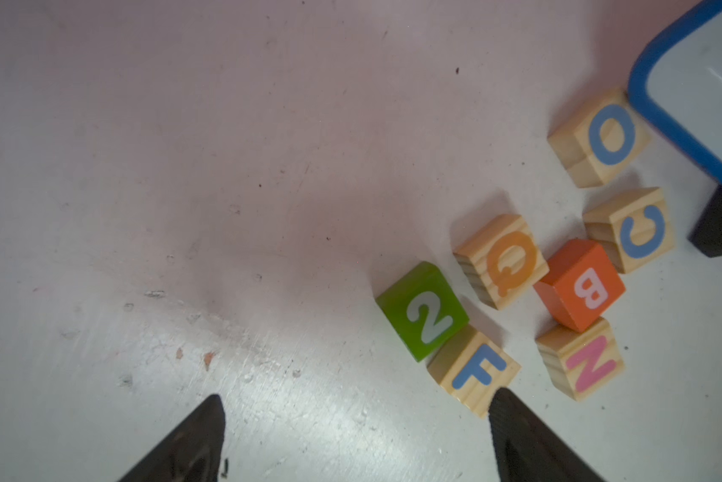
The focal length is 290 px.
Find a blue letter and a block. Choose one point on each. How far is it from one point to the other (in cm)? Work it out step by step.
Blue letter: at (614, 112), depth ≈ 12.7 cm
Block: at (501, 261), depth ≈ 12.7 cm
Difference across the image ≈ 8.0 cm
Depth difference = 12.7 - 12.7 = 0.0 cm
Straight-line distance = sqrt(difference across the image^2 + depth difference^2) = sqrt(8.0^2 + 0.0^2) = 8.0 cm
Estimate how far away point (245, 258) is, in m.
0.13
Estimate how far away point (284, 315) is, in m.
0.13
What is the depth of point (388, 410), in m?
0.14
